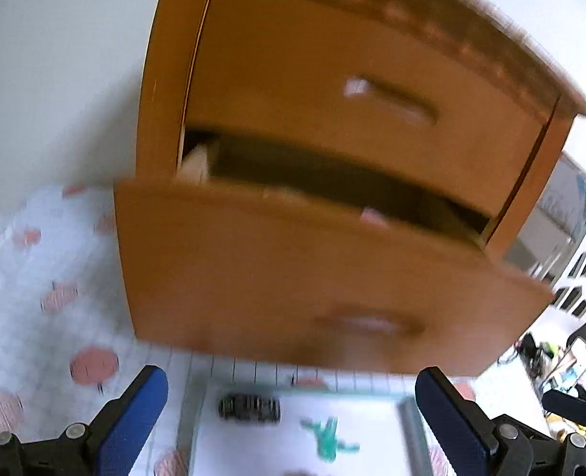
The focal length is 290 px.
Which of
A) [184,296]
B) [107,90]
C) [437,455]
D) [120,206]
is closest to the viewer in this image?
[120,206]

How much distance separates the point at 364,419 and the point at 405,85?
1.285ft

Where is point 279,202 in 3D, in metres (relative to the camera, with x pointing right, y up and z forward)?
(-0.008, 0.021, 0.170)

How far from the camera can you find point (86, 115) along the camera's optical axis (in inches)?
21.05

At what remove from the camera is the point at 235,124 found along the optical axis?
261mm

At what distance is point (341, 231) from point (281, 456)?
0.871ft

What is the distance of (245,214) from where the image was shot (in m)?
0.172

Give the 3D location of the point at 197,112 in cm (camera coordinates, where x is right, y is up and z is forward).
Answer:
(-8.8, 12.1, 25.0)

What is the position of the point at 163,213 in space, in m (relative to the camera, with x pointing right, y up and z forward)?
(-0.079, 0.017, 0.168)

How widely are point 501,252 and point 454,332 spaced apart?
0.643ft

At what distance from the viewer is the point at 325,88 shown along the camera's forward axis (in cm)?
24.4

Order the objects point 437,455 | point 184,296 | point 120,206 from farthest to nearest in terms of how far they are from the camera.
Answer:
point 437,455 → point 184,296 → point 120,206

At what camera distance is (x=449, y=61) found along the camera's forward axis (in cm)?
21.5

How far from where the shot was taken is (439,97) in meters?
0.238

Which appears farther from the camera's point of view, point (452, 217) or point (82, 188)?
point (82, 188)

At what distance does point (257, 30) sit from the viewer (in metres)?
0.212

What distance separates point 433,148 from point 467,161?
0.044m

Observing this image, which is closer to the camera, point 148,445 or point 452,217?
point 148,445

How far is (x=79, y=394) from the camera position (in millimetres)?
255

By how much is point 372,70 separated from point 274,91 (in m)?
0.091

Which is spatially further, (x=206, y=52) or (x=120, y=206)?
(x=206, y=52)

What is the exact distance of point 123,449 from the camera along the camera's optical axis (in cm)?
5.8

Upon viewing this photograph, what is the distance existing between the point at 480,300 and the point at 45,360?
51.6 centimetres
